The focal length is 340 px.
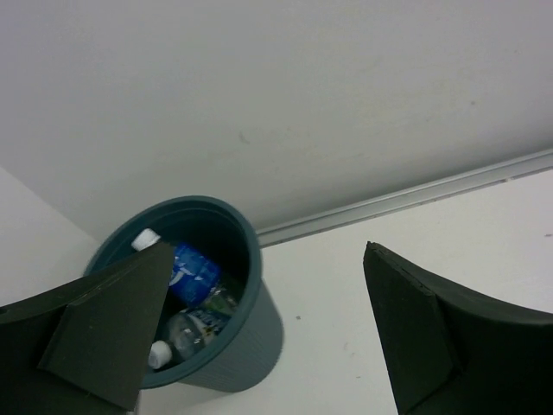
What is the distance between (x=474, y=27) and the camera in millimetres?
481

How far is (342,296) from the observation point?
57.1 cm

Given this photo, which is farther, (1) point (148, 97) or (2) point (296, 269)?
(2) point (296, 269)

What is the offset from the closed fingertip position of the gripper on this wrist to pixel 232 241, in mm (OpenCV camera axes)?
(-58, 28, 317)

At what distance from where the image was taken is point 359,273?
0.588m

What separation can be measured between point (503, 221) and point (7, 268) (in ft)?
2.590

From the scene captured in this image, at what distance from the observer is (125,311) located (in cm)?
10.8

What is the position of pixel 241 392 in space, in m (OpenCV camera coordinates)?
(-0.059, 0.283, 0.517)

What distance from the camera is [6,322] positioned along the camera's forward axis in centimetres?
6.5

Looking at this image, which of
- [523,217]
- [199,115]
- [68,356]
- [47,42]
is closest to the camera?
[68,356]

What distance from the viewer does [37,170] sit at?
1.831 ft

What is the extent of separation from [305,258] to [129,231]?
0.317 m

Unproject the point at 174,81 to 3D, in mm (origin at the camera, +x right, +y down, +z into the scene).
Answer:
(-150, -181, 483)

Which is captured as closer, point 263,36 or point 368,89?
point 263,36

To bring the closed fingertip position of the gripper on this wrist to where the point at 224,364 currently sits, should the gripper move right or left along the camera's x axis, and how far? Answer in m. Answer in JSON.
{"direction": "left", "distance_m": 0.054}

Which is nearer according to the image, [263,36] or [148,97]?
[263,36]

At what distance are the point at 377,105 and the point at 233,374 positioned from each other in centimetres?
45.7

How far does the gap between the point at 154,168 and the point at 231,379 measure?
365 mm

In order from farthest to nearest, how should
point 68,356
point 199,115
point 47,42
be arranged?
1. point 199,115
2. point 47,42
3. point 68,356

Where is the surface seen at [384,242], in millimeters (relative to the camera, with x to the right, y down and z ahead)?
(189, 63, 614)

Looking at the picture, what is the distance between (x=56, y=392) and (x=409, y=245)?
0.592m

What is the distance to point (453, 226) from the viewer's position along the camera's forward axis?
0.598 metres

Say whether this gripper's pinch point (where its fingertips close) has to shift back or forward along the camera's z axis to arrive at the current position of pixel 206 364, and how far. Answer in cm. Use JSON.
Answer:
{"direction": "forward", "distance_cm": 18.5}

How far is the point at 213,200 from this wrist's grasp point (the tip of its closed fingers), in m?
0.299

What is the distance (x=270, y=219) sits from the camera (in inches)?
28.72

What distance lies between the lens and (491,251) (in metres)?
0.553

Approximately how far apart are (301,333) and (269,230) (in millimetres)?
241
